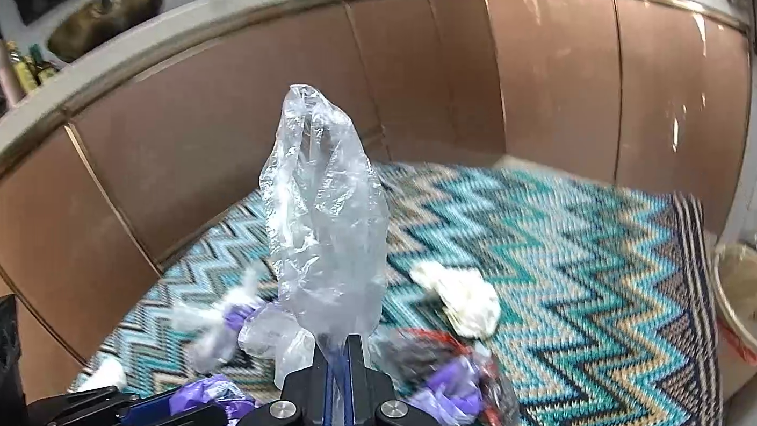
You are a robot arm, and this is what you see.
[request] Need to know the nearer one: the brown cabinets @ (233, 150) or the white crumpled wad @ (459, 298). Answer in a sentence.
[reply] Between the brown cabinets @ (233, 150) and the white crumpled wad @ (459, 298), the one closer to the camera is the white crumpled wad.
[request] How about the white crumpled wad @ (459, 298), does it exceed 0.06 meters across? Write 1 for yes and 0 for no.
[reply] 0
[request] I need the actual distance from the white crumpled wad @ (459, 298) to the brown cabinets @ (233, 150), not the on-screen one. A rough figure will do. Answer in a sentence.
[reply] The Euclidean distance from the white crumpled wad @ (459, 298) to the brown cabinets @ (233, 150) measures 48 centimeters.
